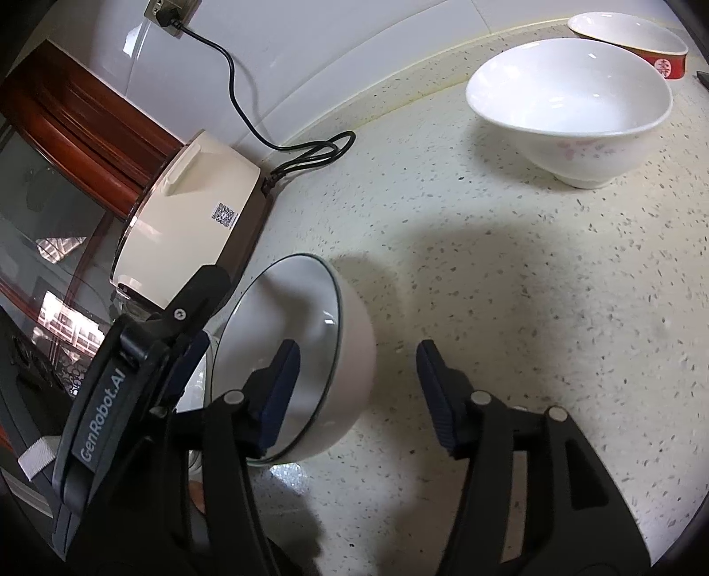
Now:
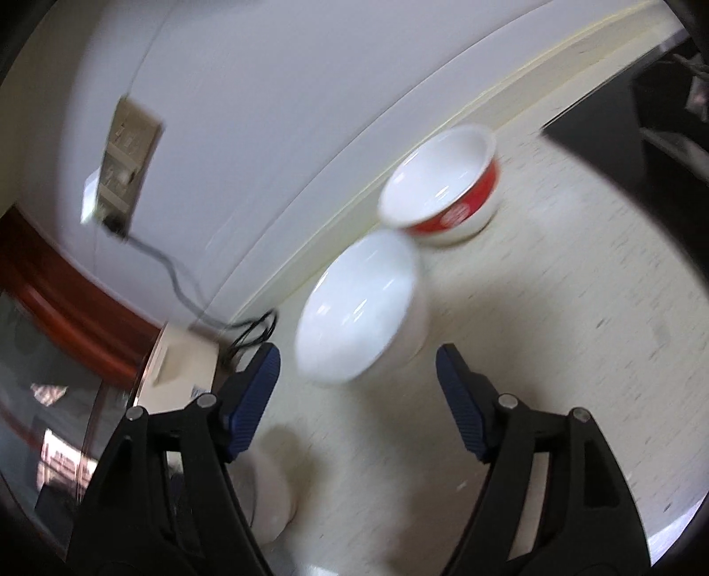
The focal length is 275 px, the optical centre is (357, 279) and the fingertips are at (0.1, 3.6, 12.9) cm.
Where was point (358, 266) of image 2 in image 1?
[568, 58]
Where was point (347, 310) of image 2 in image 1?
[537, 94]
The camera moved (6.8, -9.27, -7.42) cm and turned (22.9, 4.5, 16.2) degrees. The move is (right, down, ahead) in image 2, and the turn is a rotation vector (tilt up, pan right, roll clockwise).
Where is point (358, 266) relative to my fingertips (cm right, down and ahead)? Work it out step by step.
In image 1: (568, 58)
Lens distortion: too large to triangulate
Depth ≈ 21.9 cm
Right of the camera = (x - centre x) · depth / focal length = (358 - 357) · 21.9 / 275 = 0.1 cm
Down from the camera = (y - centre y) · depth / focal length = (266 - 279) · 21.9 / 275 = -1.0 cm
Offset = (right, down, depth) - fingertips = (0.1, -1.0, 21.9) - (0.1, 3.6, 12.9) = (0.0, -4.6, 9.0) cm
Is that point where the fingertips would close? no
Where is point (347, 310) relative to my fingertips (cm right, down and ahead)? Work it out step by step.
In image 1: (537, 94)
Lens distortion: too large to triangulate
Depth ≈ 22.7 cm
Right of the camera = (x - centre x) · depth / focal length = (347 - 357) · 22.7 / 275 = -0.8 cm
Down from the camera = (y - centre y) · depth / focal length = (310 - 279) · 22.7 / 275 = 2.6 cm
Offset = (right, down, depth) - fingertips = (-0.8, 2.6, 22.7) - (0.1, 3.6, 12.9) = (-0.9, -1.0, 9.8) cm
Is that point where the fingertips would close? no
